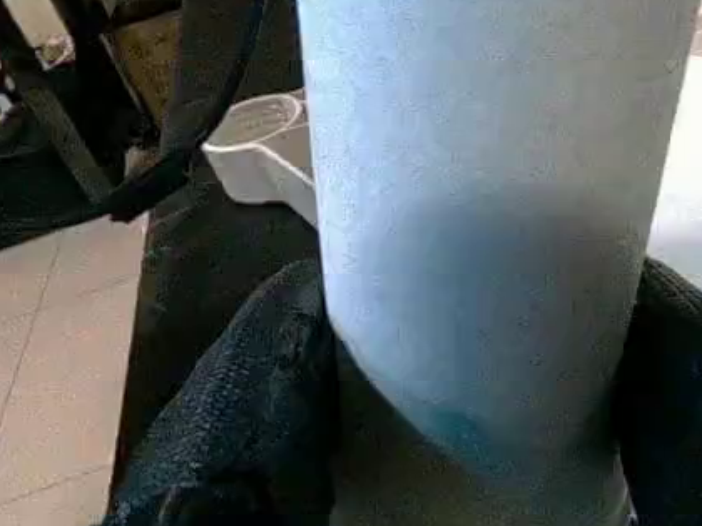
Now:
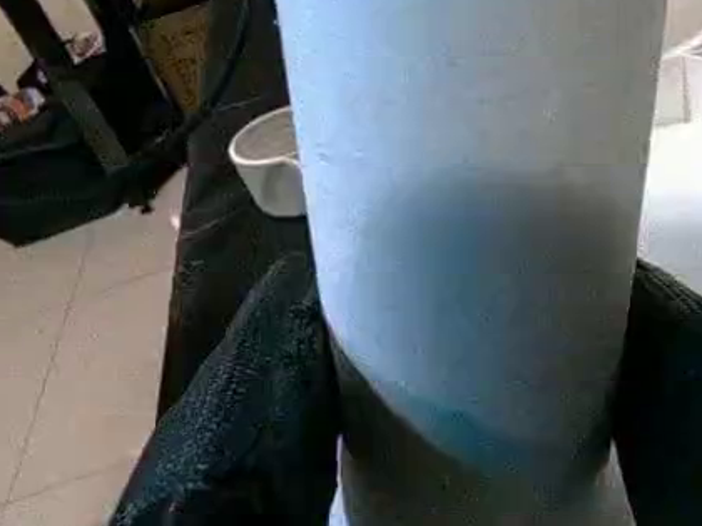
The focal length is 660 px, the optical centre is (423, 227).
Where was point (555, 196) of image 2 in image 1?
moved
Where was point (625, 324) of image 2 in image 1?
on the gripper
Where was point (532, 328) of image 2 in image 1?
on the gripper
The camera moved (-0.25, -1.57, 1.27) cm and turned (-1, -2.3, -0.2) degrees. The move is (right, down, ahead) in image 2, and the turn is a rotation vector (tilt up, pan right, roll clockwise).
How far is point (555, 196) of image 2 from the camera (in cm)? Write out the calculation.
Same point in image 1: it moved, so can't triangulate
Depth ~ 6.7 cm
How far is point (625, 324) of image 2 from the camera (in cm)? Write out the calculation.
Same point in image 1: it moves with the camera, so can't triangulate
Depth ~ 8.5 cm
